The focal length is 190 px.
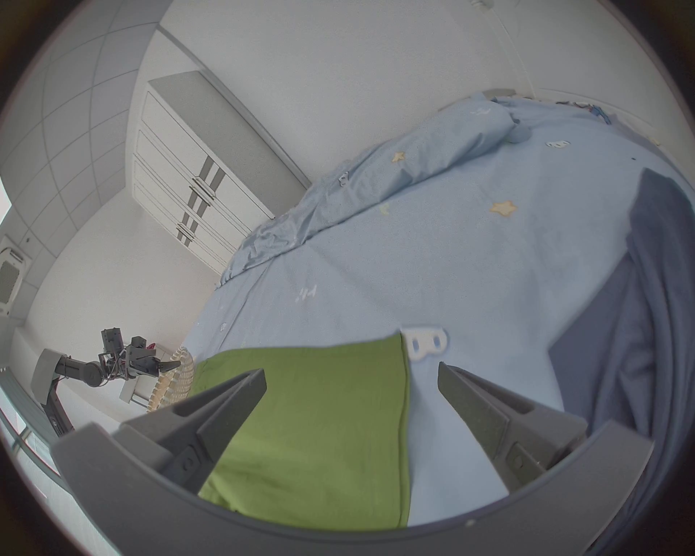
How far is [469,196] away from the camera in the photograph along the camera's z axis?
237 millimetres

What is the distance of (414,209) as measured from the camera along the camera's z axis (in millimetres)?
302

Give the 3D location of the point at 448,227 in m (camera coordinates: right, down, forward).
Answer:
(0.136, -0.067, 0.226)

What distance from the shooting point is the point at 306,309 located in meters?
0.304

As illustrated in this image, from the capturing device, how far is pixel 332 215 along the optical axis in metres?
0.469

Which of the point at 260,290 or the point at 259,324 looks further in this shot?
the point at 260,290

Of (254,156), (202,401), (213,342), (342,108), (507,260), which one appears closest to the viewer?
(202,401)

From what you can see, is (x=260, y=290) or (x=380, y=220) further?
(x=260, y=290)

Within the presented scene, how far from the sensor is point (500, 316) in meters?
0.127

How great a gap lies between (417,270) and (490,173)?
225 mm

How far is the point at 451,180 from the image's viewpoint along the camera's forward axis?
0.289 meters

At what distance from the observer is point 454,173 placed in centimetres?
29.9

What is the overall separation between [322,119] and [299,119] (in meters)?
0.181

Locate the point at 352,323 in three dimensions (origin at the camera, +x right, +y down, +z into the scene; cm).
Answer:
(0.7, 5.4, 22.6)

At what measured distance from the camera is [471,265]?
0.172m

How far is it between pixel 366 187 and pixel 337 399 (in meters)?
0.421

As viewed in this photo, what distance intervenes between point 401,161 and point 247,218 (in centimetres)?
131.9

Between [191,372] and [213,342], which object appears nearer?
[191,372]

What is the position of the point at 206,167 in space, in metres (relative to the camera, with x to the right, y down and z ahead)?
(-0.968, -0.768, 0.994)

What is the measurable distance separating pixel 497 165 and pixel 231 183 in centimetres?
142.1

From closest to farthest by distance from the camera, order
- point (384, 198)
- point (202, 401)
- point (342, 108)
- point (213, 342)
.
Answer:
point (202, 401) → point (384, 198) → point (213, 342) → point (342, 108)

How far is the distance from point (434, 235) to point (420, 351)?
0.156 metres

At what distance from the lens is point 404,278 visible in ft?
0.721
